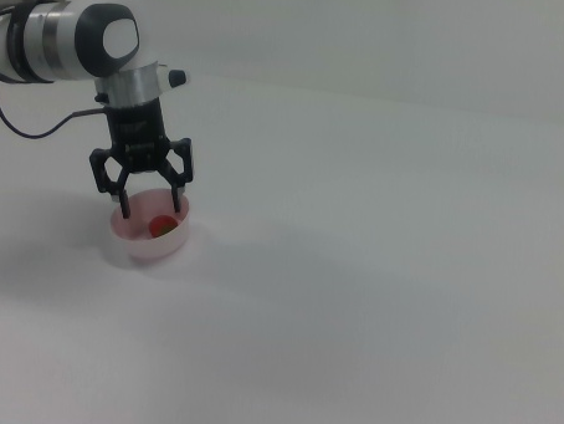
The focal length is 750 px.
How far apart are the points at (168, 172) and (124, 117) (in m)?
0.103
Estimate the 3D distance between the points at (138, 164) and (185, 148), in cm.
7.1
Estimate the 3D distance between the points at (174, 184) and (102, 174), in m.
0.102
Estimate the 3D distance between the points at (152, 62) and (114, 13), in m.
0.109
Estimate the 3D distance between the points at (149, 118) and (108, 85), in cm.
7.2
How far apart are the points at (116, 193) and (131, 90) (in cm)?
16.6
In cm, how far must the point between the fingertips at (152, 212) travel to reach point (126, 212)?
3.7
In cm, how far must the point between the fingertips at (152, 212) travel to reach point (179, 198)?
4.8
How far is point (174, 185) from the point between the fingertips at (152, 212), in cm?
6.0
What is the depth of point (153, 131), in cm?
103.3
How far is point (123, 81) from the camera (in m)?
0.991
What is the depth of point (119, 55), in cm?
92.3
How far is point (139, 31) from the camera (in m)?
0.988
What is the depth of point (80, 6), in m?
0.899
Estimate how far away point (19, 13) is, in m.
0.923
